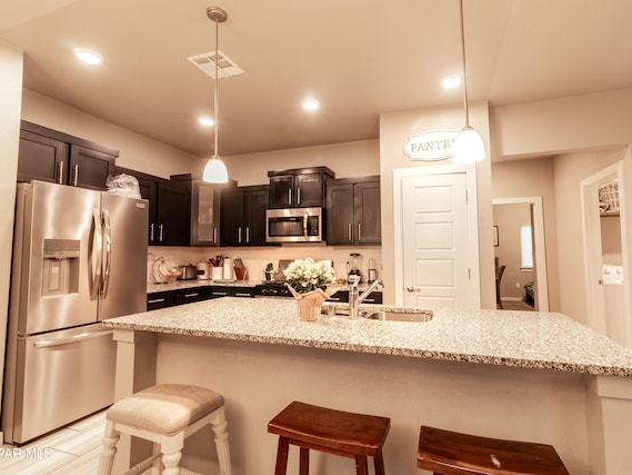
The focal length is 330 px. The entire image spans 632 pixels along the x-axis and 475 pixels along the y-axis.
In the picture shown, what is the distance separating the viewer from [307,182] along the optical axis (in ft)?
14.2

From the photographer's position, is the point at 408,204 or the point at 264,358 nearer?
the point at 264,358

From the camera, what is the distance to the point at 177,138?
446cm

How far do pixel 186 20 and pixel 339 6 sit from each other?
103cm

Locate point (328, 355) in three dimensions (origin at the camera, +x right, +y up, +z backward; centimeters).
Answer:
(7, -60, -164)

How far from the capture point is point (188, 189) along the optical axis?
180 inches

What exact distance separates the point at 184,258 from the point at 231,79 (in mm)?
2916

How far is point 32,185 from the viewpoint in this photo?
8.31ft

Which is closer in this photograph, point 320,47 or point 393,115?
point 320,47

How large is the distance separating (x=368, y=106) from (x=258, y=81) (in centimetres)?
115

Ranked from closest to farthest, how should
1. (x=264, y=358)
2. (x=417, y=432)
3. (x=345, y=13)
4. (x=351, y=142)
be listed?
1. (x=417, y=432)
2. (x=264, y=358)
3. (x=345, y=13)
4. (x=351, y=142)

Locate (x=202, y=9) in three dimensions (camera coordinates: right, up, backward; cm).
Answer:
(-72, 145, -212)

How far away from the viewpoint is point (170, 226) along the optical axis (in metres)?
4.32

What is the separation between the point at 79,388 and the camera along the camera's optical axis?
2.72 m

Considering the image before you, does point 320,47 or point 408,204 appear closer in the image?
point 320,47

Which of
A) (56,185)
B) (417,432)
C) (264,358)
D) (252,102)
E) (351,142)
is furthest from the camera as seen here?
(351,142)

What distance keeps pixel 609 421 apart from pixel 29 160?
397 cm

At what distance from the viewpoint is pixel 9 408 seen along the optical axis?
2450 millimetres

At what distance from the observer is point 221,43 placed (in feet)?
8.11

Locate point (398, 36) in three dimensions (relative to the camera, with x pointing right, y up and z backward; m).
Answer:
(0.60, 1.45, -2.32)

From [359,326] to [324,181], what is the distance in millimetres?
2929

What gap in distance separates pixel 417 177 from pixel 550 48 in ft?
4.80

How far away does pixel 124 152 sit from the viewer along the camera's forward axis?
13.6 ft
